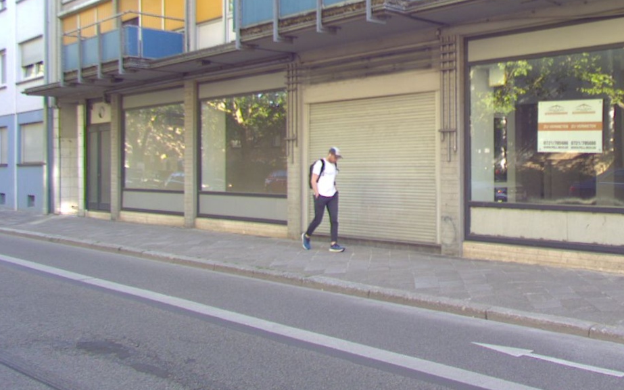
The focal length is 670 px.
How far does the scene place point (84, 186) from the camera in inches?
836

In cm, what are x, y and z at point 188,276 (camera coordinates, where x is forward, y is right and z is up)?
(1063, -178, -117)

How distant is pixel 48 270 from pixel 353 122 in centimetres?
544

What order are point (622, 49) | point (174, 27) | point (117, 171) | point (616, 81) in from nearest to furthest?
point (622, 49) → point (616, 81) → point (174, 27) → point (117, 171)

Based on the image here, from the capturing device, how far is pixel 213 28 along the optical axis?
1582 centimetres

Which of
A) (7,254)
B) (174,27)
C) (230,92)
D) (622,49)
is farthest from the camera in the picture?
(174,27)

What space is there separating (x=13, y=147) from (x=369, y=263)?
19777mm

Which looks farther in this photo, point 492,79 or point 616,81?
point 616,81

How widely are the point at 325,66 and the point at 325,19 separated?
7.50ft

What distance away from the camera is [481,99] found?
407 inches

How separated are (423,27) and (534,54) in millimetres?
2005

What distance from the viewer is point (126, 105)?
19277 millimetres

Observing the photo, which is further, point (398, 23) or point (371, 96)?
point (371, 96)

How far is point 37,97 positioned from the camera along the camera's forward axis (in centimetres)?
2209

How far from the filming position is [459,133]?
33.3ft

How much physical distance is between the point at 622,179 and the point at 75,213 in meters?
16.4

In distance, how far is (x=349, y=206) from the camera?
40.4 ft

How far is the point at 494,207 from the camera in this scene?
9729 mm

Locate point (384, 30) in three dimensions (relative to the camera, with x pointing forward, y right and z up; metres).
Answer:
(10.81, 1.18, 2.60)

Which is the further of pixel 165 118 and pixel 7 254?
pixel 165 118

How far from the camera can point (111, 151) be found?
19.8 m

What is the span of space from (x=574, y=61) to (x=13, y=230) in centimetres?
1547

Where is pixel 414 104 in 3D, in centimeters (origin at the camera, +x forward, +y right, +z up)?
(1102, 169, 146)
